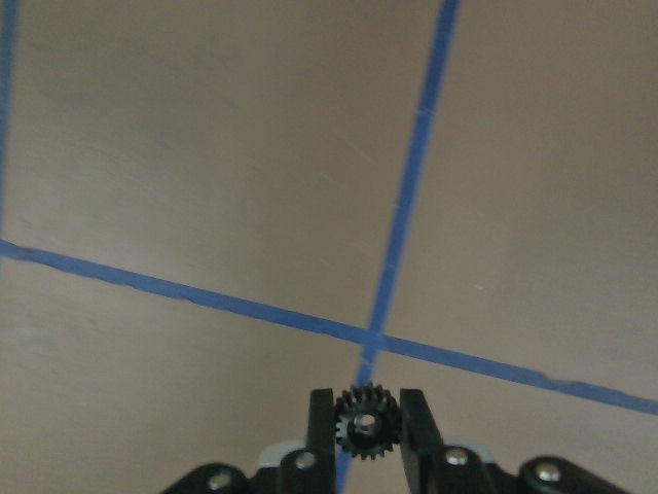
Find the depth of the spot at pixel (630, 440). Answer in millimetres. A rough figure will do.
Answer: 300 mm
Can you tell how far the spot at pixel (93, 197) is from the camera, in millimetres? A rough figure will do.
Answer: 284 mm
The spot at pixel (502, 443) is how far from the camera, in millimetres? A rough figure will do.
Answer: 303 mm
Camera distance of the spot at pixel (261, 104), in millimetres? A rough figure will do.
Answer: 271 mm
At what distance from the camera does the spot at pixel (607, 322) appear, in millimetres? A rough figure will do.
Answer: 287 mm
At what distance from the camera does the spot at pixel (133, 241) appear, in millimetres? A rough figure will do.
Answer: 288 mm
